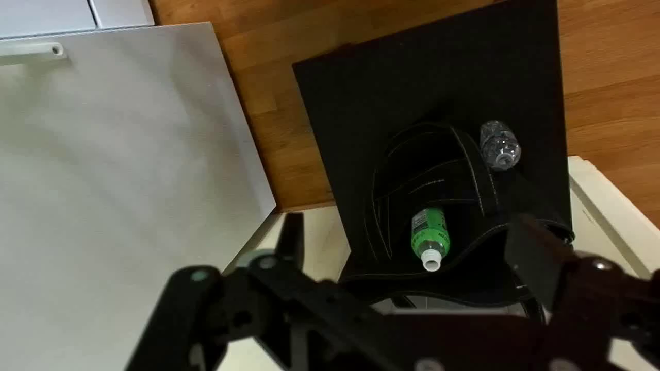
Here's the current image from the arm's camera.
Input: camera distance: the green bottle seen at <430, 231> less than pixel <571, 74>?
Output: Yes.
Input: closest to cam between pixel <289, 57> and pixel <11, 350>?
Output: pixel <11, 350>
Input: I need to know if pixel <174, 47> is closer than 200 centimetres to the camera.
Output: Yes.
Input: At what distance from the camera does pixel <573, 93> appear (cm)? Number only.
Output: 115.1
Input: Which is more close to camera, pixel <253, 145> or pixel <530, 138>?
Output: pixel <530, 138>
